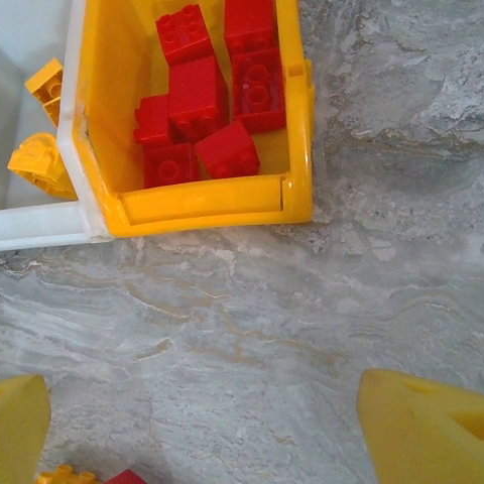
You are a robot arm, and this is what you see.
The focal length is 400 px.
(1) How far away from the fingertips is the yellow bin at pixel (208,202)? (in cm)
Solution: roughly 14 centimetres
